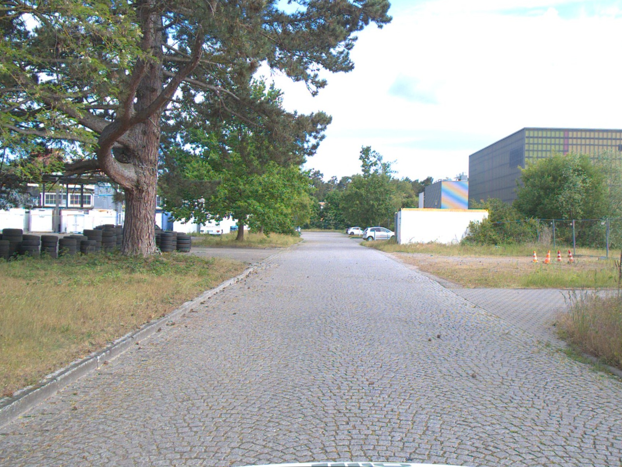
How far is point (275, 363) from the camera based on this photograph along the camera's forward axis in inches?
287

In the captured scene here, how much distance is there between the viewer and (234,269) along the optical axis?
20.1m

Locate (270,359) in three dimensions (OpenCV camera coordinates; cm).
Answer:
(-48, 142, 751)

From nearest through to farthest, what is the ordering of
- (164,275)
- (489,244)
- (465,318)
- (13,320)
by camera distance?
(13,320), (465,318), (164,275), (489,244)

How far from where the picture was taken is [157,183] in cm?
1930

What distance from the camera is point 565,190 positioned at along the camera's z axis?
4151cm

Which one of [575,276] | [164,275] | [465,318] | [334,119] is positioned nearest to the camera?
[465,318]

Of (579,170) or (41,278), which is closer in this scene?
(41,278)

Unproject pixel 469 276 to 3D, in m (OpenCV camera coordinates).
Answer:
(5.34, 1.38, 21.07)

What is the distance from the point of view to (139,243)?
19039 mm

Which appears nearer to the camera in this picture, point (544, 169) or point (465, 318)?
point (465, 318)

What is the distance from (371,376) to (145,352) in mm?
3128

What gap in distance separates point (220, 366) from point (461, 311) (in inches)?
245

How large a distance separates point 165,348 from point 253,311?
3310 mm

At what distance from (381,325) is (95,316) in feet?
14.4

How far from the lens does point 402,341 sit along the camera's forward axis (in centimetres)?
876

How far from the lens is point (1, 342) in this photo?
265 inches

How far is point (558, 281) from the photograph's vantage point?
17.0 meters

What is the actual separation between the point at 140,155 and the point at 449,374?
564 inches

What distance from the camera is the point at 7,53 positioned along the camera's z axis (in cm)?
773

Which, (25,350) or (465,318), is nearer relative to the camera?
(25,350)

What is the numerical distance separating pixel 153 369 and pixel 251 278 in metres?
12.7

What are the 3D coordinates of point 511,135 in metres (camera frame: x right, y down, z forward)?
(19.75, -9.20, 61.43)
